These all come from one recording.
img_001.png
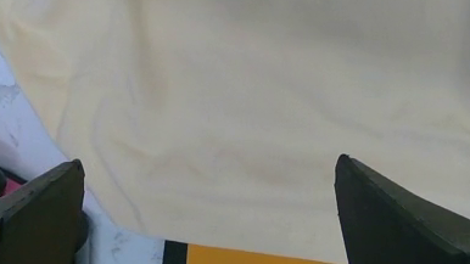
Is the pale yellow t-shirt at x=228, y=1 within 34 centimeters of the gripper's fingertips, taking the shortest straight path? Yes
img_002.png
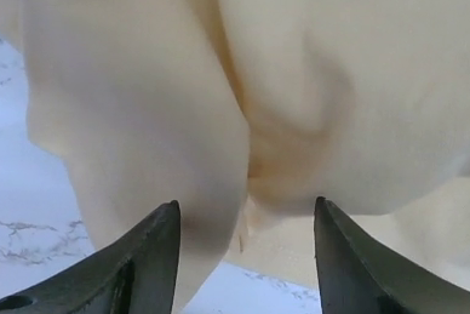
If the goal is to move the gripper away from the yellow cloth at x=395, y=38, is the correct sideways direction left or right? Left
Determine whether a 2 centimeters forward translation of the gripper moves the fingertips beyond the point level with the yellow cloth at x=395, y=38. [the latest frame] No
